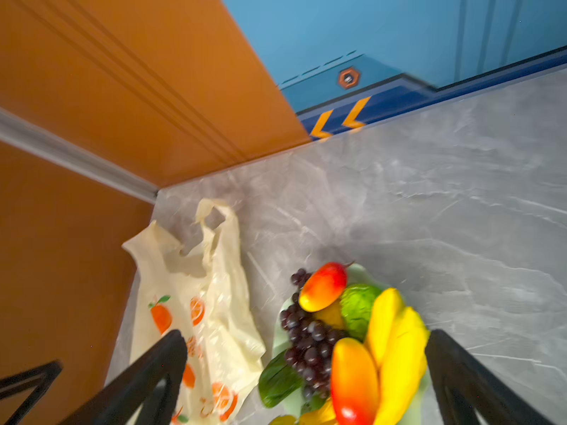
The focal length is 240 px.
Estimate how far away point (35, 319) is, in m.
0.557
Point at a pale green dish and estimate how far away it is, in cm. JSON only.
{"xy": [358, 276], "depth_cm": 36.0}
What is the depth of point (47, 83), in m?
0.476
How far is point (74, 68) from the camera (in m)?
0.447
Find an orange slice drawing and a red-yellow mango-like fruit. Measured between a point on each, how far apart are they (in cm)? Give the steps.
Orange slice drawing: at (195, 303), depth ≈ 49.7 cm
Red-yellow mango-like fruit: at (353, 369), depth ≈ 25.0 cm
Gap across the image ≈ 28.5 cm
Depth gap = 49.7 − 25.0 = 24.7 cm
Straight-line distance = √(gap across the image² + depth gap²) = √(28.5² + 24.7²) = 37.7 cm
